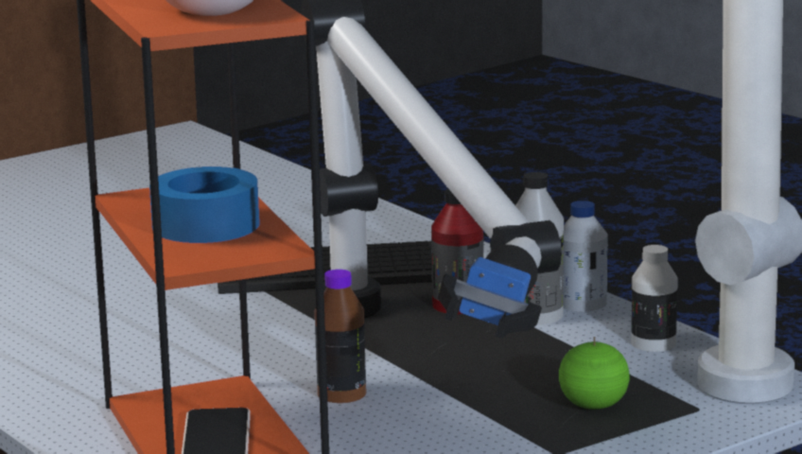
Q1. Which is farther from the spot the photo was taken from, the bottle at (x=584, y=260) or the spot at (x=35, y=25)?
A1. spot at (x=35, y=25)

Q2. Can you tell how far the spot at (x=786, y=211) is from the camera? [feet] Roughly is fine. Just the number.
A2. 8

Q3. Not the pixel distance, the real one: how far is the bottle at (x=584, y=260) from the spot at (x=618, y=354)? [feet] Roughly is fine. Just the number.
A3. 1

